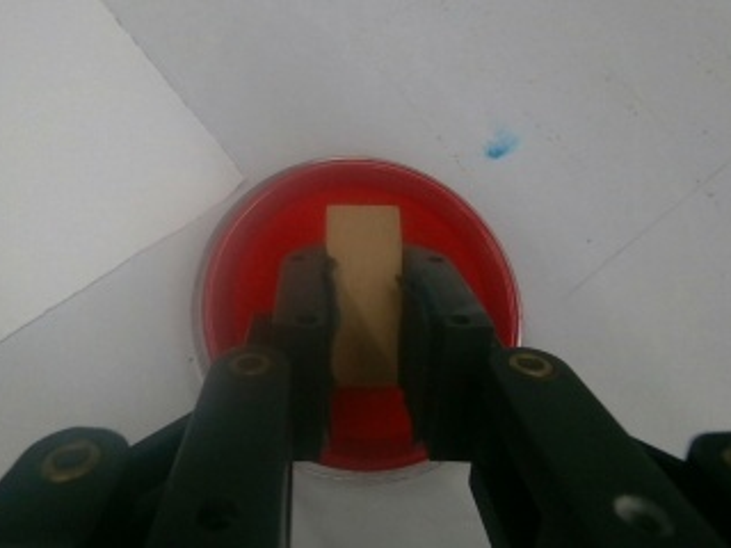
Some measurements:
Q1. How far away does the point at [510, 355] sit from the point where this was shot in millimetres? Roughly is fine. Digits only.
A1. 76

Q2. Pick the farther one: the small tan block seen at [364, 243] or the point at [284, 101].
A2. point at [284, 101]

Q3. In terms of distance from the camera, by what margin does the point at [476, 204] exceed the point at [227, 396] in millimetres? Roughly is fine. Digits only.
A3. 83

